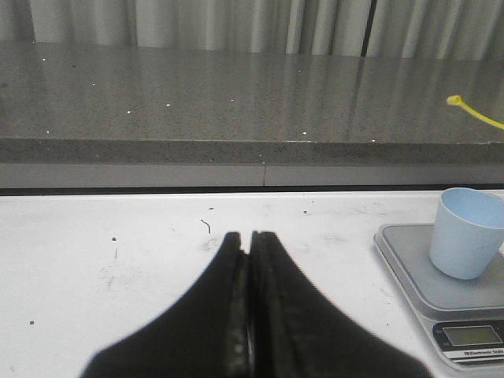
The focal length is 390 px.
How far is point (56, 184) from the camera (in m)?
0.597
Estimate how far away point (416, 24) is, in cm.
104.4
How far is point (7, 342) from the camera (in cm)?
37.4
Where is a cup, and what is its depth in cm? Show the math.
Position in the image: (468, 235)
Endpoints: (459, 278), (477, 190)
Size in pixels = sqrt((477 - 459)^2 + (278 - 190)^2) = 90 px
Actual size: about 10.0 cm
Distance = focal length * actual size / size in pixels = 390 * 10.0 / 90 = 43.3 cm
